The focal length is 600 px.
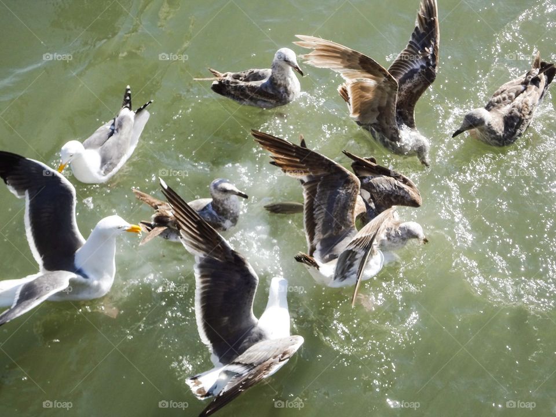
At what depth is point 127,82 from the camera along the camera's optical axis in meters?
9.09

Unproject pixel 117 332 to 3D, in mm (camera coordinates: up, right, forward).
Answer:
(-1444, -1861, 6980)

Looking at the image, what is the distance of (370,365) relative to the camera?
271 inches

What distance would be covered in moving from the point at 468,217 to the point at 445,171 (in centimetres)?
83

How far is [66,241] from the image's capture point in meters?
6.80

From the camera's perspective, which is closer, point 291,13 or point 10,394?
point 10,394

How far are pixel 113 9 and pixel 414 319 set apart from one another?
6861mm

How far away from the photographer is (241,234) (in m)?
7.82

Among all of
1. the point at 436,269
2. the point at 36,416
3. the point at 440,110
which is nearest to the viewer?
the point at 36,416

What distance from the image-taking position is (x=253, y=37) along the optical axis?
32.0ft

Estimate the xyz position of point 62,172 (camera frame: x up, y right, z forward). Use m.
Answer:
(0.50, -2.94, 8.22)

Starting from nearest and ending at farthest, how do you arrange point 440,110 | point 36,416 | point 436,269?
point 36,416, point 436,269, point 440,110

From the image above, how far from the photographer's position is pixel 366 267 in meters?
6.88

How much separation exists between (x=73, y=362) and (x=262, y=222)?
112 inches

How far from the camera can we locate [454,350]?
7.09 metres

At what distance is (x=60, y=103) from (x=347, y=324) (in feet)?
17.3

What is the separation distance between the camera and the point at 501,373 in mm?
7004

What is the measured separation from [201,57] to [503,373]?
20.5 ft

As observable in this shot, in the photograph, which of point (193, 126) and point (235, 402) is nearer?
point (235, 402)

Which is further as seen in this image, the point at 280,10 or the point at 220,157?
the point at 280,10

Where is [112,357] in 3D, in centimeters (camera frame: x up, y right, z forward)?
(-169, -188, 682)

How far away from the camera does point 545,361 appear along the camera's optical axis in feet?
23.2

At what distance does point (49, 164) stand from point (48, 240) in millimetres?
1815
